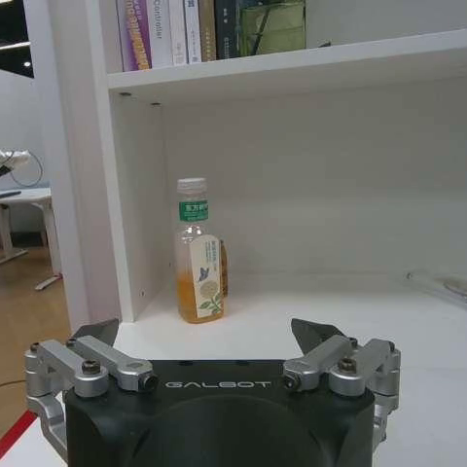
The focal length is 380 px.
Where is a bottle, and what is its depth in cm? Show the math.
Location: (197, 248)
Edge pixels: (194, 178), (201, 322)
Span in pixels = √((201 − 194)² + (322 − 178)²) = 144 px
Real span ≈ 20.2 cm
Depth = focal length × real span / span in pixels = 380 × 20.2 / 144 = 53.3 cm
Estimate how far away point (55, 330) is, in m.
2.30
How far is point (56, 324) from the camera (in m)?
2.40
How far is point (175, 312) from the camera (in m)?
0.59
